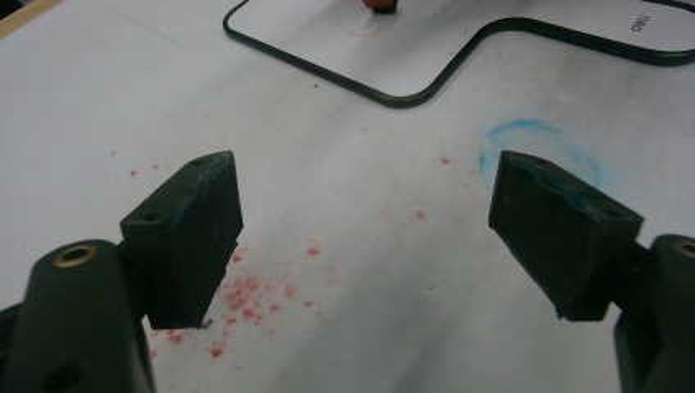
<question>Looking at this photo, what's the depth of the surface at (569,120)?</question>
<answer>15.4 centimeters</answer>
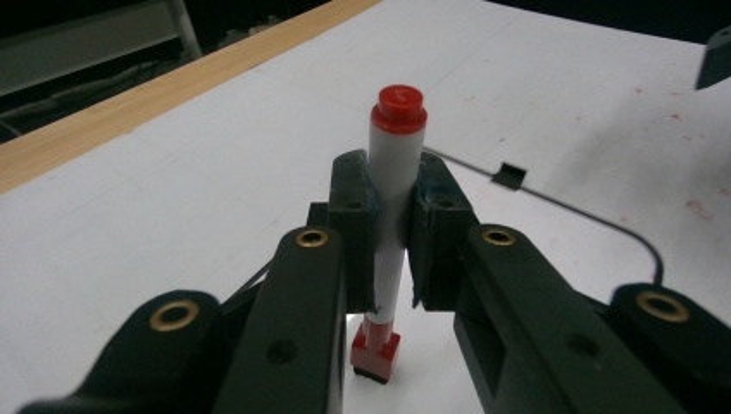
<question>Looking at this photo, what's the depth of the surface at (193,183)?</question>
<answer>23.4 centimeters</answer>
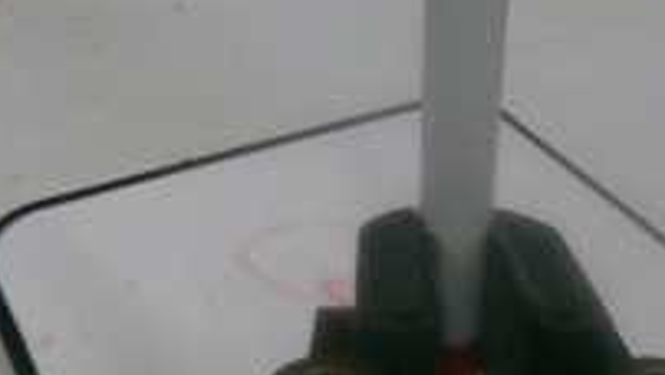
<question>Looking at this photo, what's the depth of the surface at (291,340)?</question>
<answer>15.3 centimeters</answer>
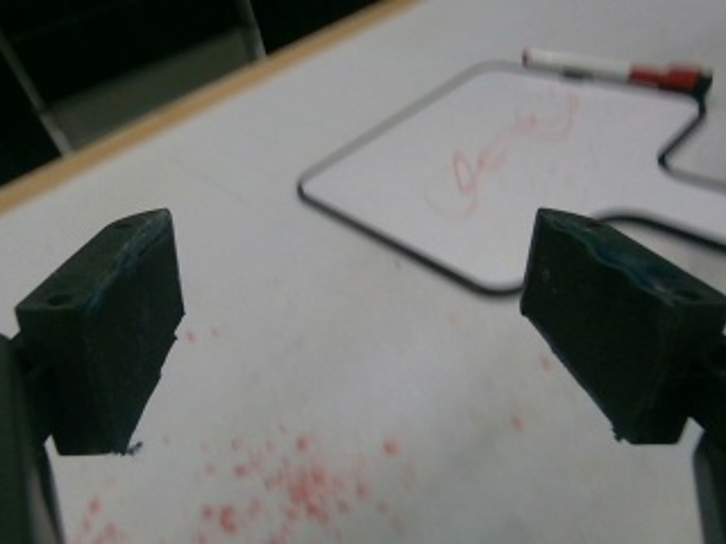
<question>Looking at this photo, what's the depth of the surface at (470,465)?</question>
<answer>16.7 centimeters</answer>
